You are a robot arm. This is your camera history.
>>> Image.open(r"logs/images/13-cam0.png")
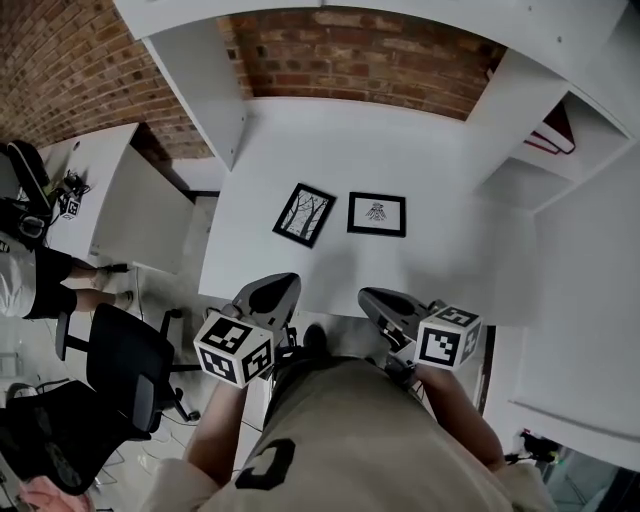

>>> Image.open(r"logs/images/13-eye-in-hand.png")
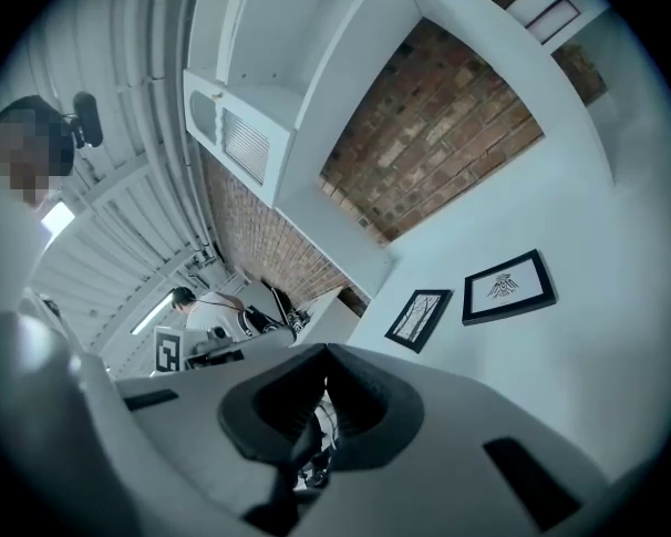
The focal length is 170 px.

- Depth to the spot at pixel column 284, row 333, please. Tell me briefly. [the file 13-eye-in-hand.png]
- 0.193 metres from the camera.
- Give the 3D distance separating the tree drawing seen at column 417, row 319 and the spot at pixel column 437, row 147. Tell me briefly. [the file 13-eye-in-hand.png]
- 0.526 metres
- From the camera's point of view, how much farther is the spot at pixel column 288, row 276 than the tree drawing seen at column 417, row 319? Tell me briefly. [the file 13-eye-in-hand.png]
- Estimated 1.494 metres.
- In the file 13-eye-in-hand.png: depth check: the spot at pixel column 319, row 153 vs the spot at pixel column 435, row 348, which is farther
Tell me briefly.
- My answer is the spot at pixel column 319, row 153.
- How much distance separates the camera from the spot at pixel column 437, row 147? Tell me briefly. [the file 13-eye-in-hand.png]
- 0.423 metres or so.
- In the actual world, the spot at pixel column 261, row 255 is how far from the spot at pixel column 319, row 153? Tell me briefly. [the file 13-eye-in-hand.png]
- Roughly 1.612 metres in a straight line.
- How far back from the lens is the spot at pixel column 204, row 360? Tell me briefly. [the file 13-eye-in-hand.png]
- Somewhere near 0.153 metres.
